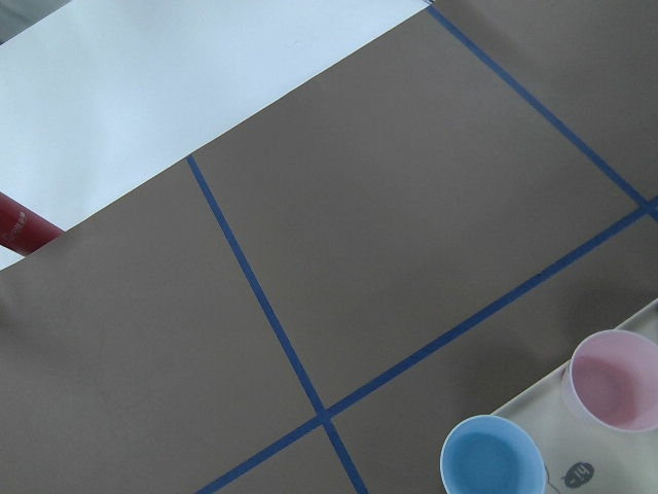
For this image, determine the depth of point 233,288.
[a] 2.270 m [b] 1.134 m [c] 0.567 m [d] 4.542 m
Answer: c
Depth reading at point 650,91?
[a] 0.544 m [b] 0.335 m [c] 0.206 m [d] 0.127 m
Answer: a
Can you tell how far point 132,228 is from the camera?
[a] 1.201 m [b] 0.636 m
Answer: b
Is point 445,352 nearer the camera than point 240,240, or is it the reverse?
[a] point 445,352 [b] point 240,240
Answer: a
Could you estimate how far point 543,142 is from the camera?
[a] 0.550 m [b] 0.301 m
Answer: a
